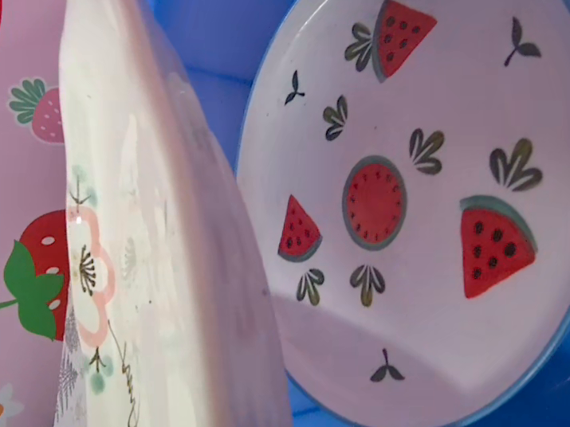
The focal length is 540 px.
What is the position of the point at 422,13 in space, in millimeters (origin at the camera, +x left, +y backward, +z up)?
(-57, -223, 77)

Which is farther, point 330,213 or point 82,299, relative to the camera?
point 330,213

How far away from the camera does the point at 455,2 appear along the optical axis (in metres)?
0.209

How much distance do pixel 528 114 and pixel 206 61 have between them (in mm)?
185

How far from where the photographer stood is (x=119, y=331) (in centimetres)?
16.7

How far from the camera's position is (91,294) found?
0.181 metres

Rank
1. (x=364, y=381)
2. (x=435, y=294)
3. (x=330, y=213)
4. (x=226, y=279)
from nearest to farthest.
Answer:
(x=226, y=279), (x=435, y=294), (x=364, y=381), (x=330, y=213)

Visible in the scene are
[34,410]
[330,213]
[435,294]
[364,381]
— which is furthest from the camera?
[34,410]

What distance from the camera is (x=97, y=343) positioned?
0.181 m

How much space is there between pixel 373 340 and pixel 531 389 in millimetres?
64

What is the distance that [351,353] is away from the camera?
250 millimetres

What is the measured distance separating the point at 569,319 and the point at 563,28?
3.39 inches

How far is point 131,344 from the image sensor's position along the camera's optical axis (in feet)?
0.520

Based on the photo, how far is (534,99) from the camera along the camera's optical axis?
0.604 feet

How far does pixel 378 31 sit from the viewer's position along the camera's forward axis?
24.4 cm

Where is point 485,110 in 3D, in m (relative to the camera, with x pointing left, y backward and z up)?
(-0.074, -0.201, 0.036)

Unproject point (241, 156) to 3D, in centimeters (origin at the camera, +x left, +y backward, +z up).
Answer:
(2.6, -31.5, 3.1)

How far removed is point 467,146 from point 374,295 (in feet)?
0.243

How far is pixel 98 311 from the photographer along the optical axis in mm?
179

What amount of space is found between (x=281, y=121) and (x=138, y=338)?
0.550ft

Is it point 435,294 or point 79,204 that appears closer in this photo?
point 79,204

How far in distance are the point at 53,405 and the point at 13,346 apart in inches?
4.03

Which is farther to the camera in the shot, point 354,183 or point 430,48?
point 354,183
